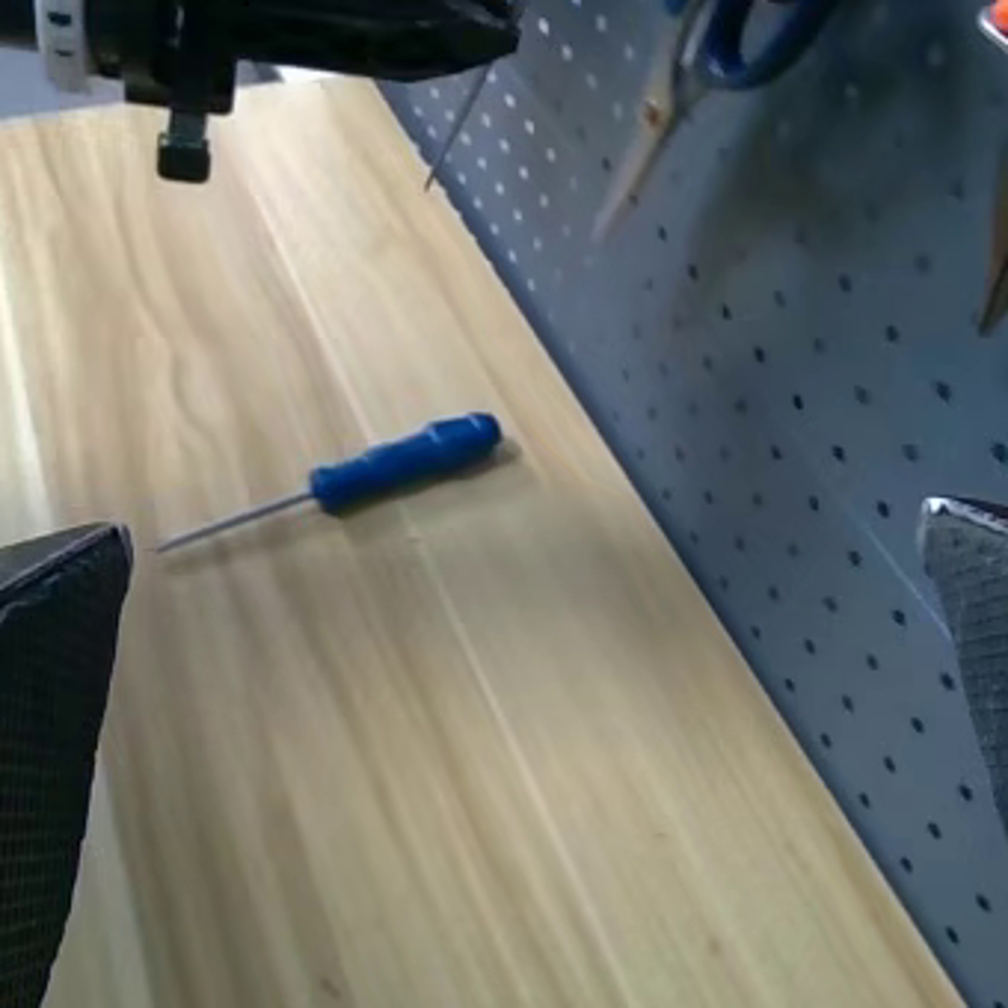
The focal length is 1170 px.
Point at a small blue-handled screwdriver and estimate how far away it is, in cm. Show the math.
Pixel: (455, 443)
Edge pixels: (165, 541), (499, 429)
Apparent span = √((499 - 165)² + (541 - 429)²) = 352 px
True span ≈ 14.9 cm
Distance = focal length · true span / apparent span = 1170 · 14.9 / 352 = 49.5 cm
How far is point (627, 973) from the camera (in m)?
0.36
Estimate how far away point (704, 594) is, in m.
0.48
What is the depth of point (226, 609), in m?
0.45
